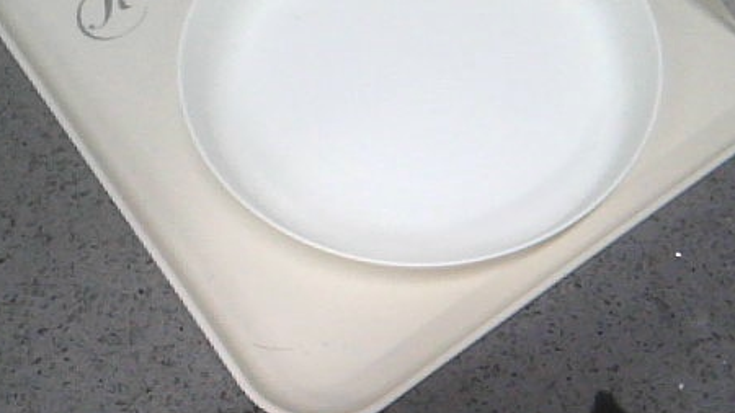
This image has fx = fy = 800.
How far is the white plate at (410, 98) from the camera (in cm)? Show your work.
Physical span ≈ 18.0 cm
Edges: (182, 100), (657, 100)
Apparent span = 657 − 182 = 475 px
Depth = focal length × physical span / apparent span = 800 × 18.0 / 475 = 30.3 cm
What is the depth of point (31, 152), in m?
0.32
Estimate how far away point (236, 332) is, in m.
0.28
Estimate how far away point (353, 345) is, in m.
0.28
